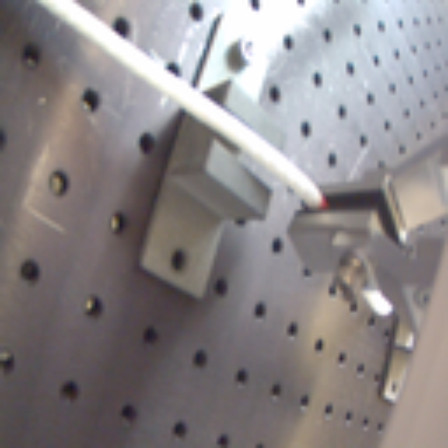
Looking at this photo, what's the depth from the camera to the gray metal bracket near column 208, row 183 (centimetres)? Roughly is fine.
13 cm
